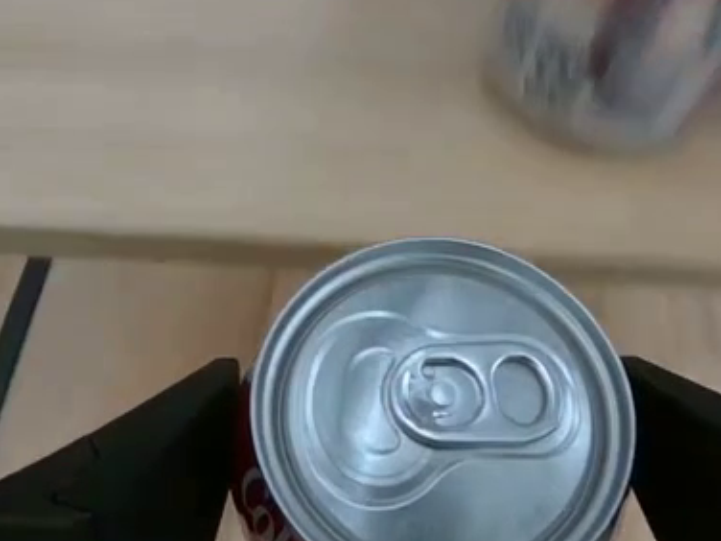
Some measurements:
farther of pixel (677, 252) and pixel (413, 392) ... pixel (677, 252)
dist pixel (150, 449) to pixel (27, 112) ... 12cm
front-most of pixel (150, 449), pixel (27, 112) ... pixel (150, 449)
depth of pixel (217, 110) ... 17cm
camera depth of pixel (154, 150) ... 16cm
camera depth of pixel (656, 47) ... 15cm
